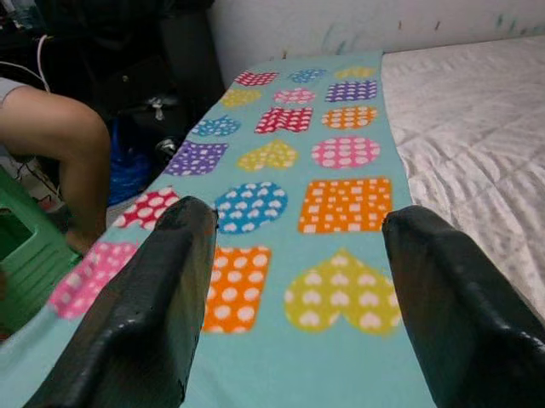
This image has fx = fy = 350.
Input: What's the camera's distance to the yellow heart at 345,297? [centimetres] Answer in a sentence.
Output: The picture puts the yellow heart at 345,297 at a depth of 39.1 centimetres.
Input: is the spot at pixel 496,139 nearer to camera compared to the spot at pixel 226,240
True or false?
Output: false
Input: Could you work out the distance between the spot at pixel 496,139 and the yellow heart at 345,297? [centimetres] Answer in a sentence.
Output: In the real scene, the spot at pixel 496,139 and the yellow heart at 345,297 are separated by 45.4 centimetres, point to point.
Input: What's the depth to the spot at pixel 494,258? [centimetres] Answer in a sentence.
Output: The camera is separated from the spot at pixel 494,258 by 40.5 centimetres.
Input: Order the spot at pixel 331,328 and the spot at pixel 280,116 by distance to the camera: which is closest? Answer in a sentence.
Output: Of the spot at pixel 331,328 and the spot at pixel 280,116, the one in front from the camera's view is the spot at pixel 331,328.
Input: How far is the spot at pixel 24,378 from me, looking through this camera? [centimetres] Answer in a sentence.
Output: The depth at the spot at pixel 24,378 is 37.3 centimetres.
Input: What depth would a depth sensor at the camera report for the spot at pixel 428,169? [centimetres] Answer in a sentence.
Output: The depth of the spot at pixel 428,169 is 58.2 centimetres.
Input: Estimate the real-world distance between the spot at pixel 24,378 and the spot at pixel 494,258. [centimetres] Answer in a sentence.
Output: A straight line from the spot at pixel 24,378 to the spot at pixel 494,258 would be 53.5 centimetres long.
